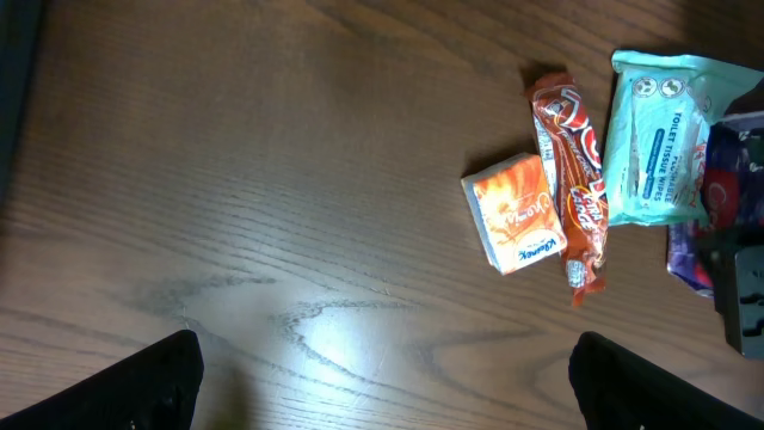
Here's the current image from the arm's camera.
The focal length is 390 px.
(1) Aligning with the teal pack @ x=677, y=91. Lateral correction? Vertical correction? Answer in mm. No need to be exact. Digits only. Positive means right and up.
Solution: [190, 35]
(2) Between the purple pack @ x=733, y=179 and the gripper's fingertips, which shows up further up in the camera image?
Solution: the purple pack @ x=733, y=179
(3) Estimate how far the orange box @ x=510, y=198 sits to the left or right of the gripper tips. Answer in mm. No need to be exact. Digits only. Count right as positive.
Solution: 85
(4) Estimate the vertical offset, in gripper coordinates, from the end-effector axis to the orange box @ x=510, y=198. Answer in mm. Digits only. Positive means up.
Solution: -32
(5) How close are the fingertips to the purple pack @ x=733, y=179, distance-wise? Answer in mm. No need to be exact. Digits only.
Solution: 279
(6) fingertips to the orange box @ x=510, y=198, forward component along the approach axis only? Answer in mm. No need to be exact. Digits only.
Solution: 168
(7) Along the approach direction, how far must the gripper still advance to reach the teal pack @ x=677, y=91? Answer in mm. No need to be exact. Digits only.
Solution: 189
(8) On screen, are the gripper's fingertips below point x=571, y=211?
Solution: yes
